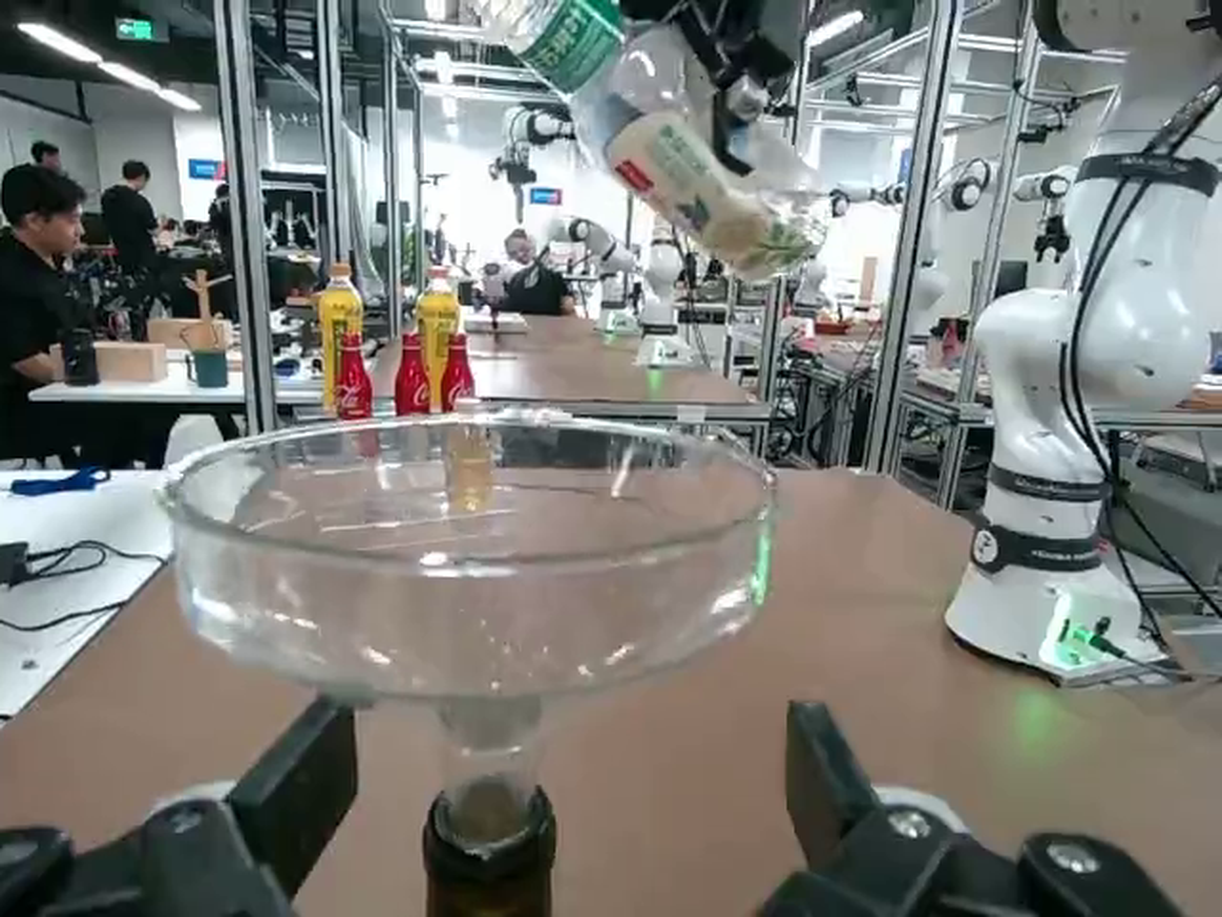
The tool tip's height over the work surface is 12.4 inches.
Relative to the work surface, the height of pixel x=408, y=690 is 13.5 inches.
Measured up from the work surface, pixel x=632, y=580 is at 14.2 inches.
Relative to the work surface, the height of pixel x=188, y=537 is 14.2 inches.
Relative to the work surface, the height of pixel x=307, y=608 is 13.9 inches.
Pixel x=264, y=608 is 13.9 inches above the work surface.
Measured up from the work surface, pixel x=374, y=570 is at 14.2 inches.
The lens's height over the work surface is 16.1 inches.
